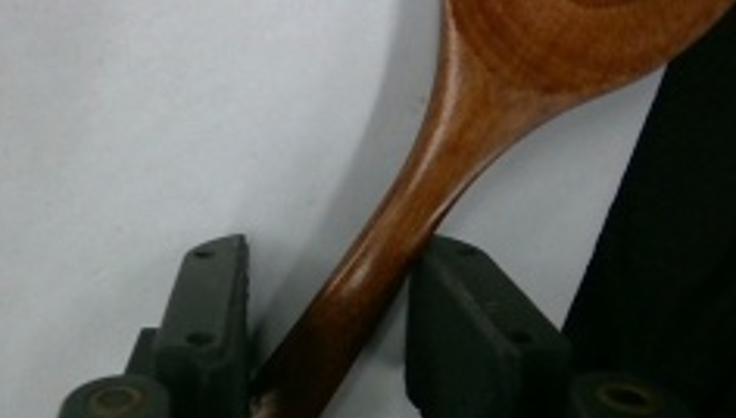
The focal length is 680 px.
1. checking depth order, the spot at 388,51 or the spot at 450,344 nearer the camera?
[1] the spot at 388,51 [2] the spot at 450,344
[2] the spot at 450,344
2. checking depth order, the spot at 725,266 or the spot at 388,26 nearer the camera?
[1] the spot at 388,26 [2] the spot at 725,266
[1] the spot at 388,26
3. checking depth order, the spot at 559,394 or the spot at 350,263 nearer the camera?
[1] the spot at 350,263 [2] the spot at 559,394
[2] the spot at 559,394
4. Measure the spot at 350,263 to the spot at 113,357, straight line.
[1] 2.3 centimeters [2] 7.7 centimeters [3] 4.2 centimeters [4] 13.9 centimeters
[3] 4.2 centimeters
